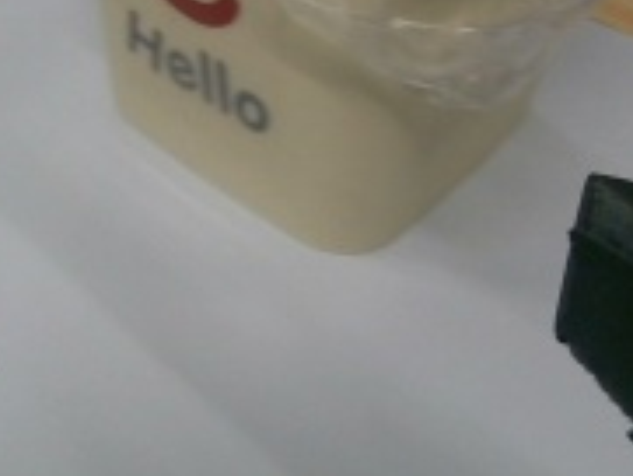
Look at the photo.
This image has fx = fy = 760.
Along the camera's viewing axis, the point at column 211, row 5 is 0.228 m out.
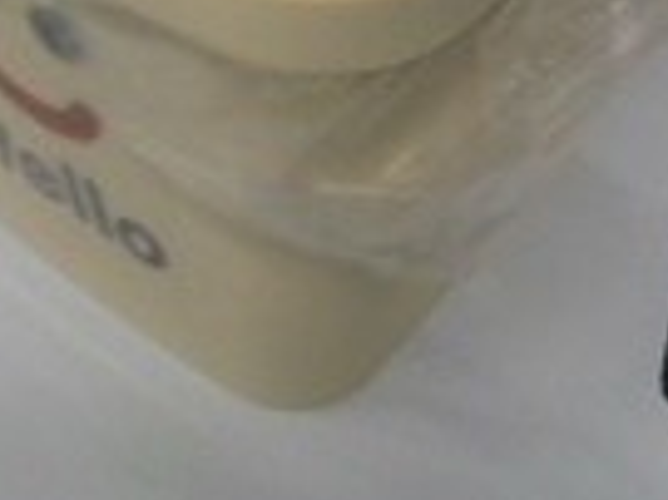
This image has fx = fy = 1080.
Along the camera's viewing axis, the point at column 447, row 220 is 0.197 m out.
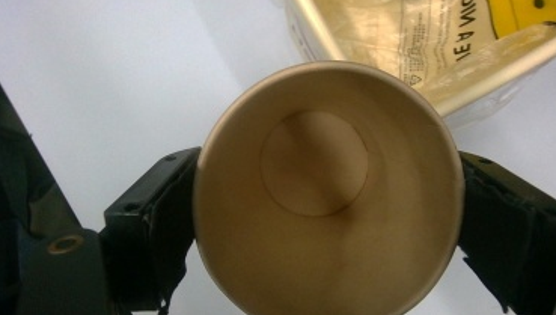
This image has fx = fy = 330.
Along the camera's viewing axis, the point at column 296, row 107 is 0.131 m out.
